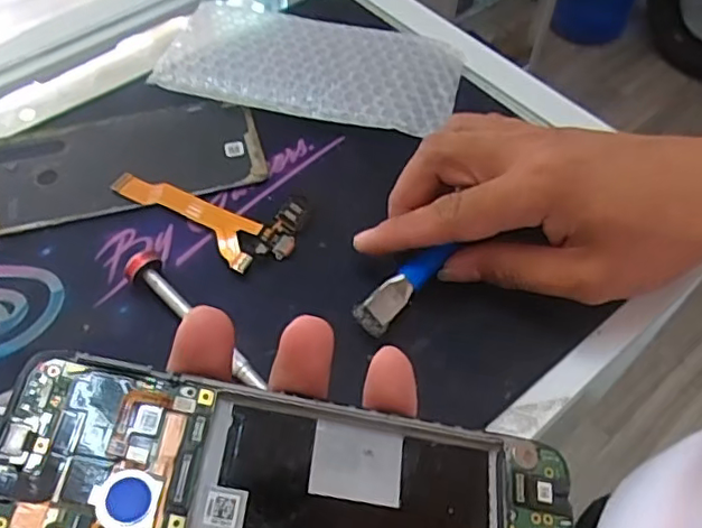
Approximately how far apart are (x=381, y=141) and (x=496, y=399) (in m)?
0.160

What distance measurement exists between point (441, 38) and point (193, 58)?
0.522ft

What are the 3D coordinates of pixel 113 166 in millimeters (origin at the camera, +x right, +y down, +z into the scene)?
(-133, -55, 365)

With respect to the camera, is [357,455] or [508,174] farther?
[508,174]

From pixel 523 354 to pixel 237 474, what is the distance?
173 mm

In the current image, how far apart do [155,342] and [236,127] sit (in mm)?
143

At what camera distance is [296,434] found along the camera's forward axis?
0.180m

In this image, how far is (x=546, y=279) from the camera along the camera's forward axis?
28.8cm

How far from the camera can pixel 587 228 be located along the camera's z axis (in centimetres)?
26.9

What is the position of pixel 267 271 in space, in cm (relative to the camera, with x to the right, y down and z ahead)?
(-4.2, 0.4, 32.4)

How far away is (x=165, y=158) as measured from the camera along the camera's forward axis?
368 mm

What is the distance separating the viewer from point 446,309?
0.312 meters

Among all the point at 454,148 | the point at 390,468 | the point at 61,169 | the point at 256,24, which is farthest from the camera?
the point at 256,24

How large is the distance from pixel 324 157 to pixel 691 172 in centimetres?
18.8

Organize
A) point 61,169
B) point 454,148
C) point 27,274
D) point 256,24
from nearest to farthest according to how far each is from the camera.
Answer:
point 454,148, point 27,274, point 61,169, point 256,24

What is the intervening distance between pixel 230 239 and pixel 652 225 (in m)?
0.197

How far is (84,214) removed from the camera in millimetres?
347

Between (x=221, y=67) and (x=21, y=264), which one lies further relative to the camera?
(x=221, y=67)

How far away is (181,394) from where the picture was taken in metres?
0.175

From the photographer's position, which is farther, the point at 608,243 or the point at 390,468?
the point at 608,243

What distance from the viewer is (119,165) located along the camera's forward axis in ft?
1.200

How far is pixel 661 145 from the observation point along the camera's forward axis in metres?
0.287

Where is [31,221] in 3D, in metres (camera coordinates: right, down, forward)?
(-0.169, -0.023, 0.343)
